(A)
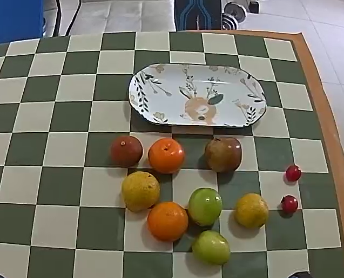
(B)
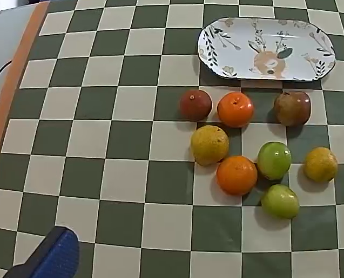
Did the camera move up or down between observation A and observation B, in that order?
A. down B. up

A

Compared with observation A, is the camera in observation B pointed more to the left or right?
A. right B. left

B

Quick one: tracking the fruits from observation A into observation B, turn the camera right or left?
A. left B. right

B

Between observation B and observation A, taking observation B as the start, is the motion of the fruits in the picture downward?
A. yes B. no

A

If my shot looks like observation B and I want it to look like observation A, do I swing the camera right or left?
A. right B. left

A

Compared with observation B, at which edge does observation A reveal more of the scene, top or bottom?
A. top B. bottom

A

